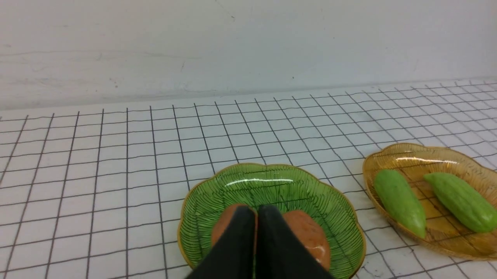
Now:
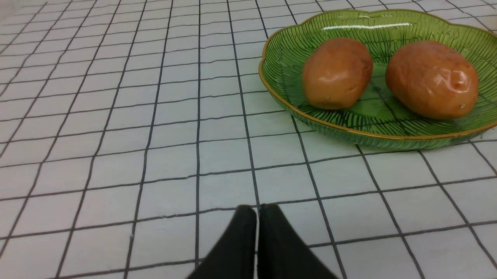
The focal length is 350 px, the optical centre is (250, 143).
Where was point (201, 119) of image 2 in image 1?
[129, 275]
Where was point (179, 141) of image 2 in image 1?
out of view
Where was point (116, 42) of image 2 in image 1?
[48, 179]
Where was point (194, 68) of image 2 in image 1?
[122, 214]
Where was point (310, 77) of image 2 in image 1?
hidden
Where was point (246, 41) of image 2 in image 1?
[169, 180]
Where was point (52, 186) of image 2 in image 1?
out of view
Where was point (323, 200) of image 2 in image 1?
out of view
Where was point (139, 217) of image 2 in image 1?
out of view
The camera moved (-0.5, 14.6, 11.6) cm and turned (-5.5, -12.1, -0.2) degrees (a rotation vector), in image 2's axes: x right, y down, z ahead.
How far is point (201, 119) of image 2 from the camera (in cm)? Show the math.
Match in image 1: (129, 275)
Lens distortion: small
Without the rotation = (129, 275) rotated by (5.5, 12.1, 0.2) degrees = (209, 232)
Shift in y = 232 - 119 = 113 px
Pixels from centre = 232 - 143 = 89 px
Depth = (focal length * move down - pixels from centre * move ahead) / shift = (350 * 14.6 - 89 * 11.6) / 113 = (5110 - 1032.4) / 113 = 4077.6 / 113 = 36.1 cm
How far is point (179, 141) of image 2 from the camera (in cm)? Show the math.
Match in image 1: out of view, so can't triangulate
Estimated depth ≈ 33.7 cm
